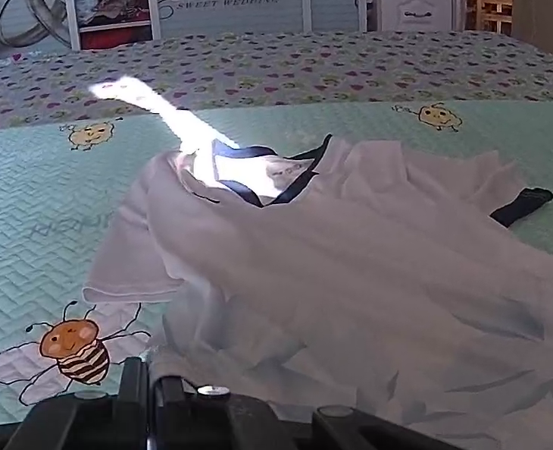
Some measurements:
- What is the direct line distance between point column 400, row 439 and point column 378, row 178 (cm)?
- 61.8 cm
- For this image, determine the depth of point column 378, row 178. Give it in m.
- 0.690 m
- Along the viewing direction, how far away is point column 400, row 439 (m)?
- 0.088 m
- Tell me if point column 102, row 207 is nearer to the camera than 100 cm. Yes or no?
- Yes
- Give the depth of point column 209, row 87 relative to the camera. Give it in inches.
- 44.1 in
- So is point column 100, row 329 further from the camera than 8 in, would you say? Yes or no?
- Yes
